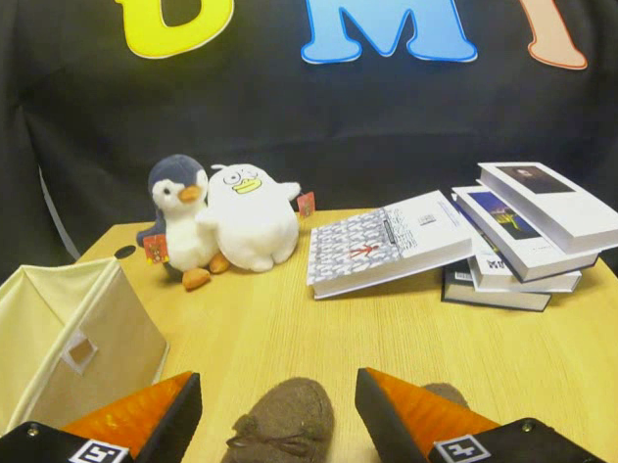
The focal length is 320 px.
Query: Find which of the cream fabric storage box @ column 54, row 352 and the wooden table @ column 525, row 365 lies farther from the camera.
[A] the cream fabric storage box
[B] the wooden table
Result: [B]
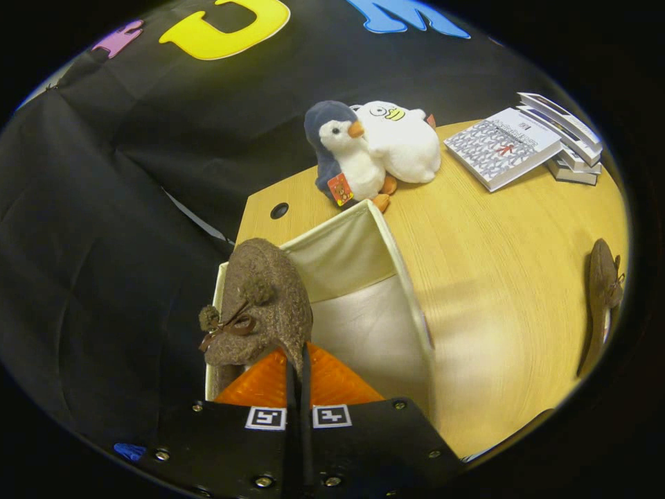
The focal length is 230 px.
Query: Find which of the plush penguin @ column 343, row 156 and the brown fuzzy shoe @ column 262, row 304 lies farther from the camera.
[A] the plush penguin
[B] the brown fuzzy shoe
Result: [A]
